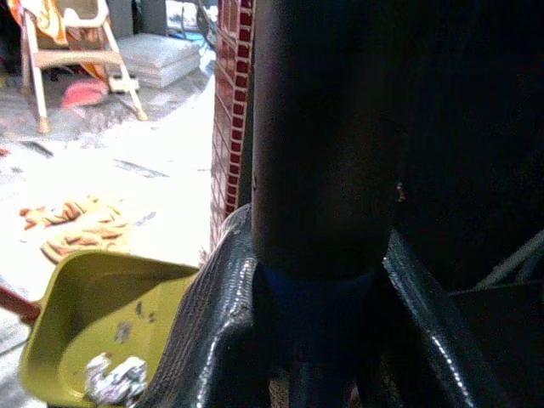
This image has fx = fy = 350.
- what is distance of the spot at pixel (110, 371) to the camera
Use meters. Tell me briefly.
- The spot at pixel (110, 371) is at a depth of 0.656 m.
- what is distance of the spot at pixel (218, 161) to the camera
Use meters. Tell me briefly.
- The spot at pixel (218, 161) is at a depth of 0.612 m.
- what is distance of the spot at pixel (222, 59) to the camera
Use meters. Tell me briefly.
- The spot at pixel (222, 59) is at a depth of 0.516 m.
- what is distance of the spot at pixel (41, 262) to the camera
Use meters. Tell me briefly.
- The spot at pixel (41, 262) is at a depth of 1.070 m.
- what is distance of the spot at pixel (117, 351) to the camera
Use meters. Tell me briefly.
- The spot at pixel (117, 351) is at a depth of 0.662 m.
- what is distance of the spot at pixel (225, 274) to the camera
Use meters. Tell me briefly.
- The spot at pixel (225, 274) is at a depth of 0.061 m.
